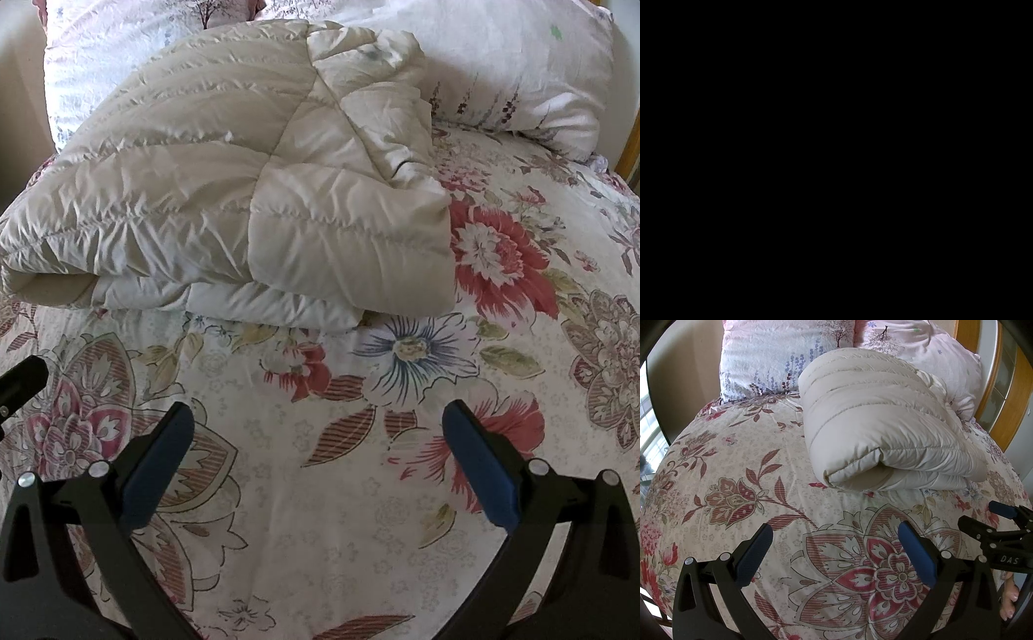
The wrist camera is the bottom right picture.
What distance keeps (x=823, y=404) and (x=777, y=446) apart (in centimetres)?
10.9

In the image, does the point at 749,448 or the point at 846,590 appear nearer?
the point at 846,590

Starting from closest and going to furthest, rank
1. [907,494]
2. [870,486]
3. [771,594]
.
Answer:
1. [771,594]
2. [870,486]
3. [907,494]

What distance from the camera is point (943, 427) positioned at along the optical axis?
108mm

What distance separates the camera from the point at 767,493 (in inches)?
6.09

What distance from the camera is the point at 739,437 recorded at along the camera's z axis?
21.8cm

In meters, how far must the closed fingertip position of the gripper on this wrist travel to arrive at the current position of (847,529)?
0.02

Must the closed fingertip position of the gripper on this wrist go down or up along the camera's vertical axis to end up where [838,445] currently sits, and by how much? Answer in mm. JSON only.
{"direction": "up", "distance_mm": 58}

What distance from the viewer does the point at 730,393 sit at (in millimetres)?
291

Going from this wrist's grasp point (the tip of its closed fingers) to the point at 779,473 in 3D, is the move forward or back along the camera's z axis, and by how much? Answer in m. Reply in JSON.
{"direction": "forward", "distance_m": 0.043}

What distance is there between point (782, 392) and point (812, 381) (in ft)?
0.70

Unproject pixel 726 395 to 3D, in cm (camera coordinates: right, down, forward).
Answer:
(-30.4, -23.8, 29.1)

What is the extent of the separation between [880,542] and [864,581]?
40 millimetres

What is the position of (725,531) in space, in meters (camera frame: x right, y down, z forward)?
(-0.114, 0.053, 0.119)

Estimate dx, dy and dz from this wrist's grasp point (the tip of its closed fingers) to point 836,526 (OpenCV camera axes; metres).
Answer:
(0.001, 0.009, 0.007)

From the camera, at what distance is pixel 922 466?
11.3cm

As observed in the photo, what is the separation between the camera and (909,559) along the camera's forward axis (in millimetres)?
116

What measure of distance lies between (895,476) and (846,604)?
0.402 feet

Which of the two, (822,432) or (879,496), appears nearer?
(822,432)

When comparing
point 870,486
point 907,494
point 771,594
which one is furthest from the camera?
point 907,494

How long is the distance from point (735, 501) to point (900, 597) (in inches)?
7.57

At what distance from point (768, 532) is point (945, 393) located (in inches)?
13.38

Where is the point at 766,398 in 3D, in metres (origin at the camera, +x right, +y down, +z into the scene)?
(-0.171, -0.202, 0.307)

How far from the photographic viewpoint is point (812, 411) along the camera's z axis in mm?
139

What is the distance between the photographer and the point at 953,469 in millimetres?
118

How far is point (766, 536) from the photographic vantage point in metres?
0.09

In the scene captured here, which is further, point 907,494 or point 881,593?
point 907,494
